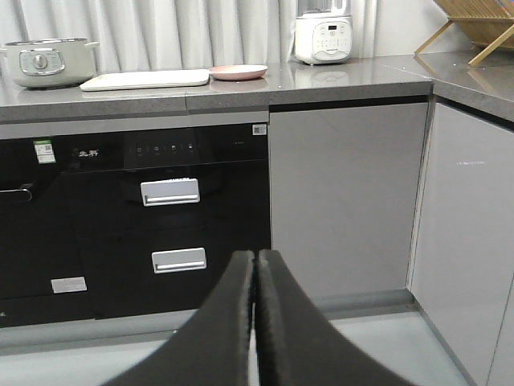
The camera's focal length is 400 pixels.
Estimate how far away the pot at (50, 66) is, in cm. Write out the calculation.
Physical size ≈ 13.4 cm
Edges: (49, 39), (52, 86)
Apparent size = √((52 − 49)² + (86 − 39)²) = 47 px
Depth = focal length × physical size / apparent size = 400 × 13.4 / 47 = 114.0 cm
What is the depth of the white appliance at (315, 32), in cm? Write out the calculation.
Physical size ≈ 19.7 cm
Edges: (295, 32), (352, 32)
Apparent size = 352 − 295 = 57 px
Depth = focal length × physical size / apparent size = 400 × 19.7 / 57 = 138.2 cm
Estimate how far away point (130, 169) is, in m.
1.138
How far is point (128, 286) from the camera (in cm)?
128.9
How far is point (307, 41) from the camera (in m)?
1.407
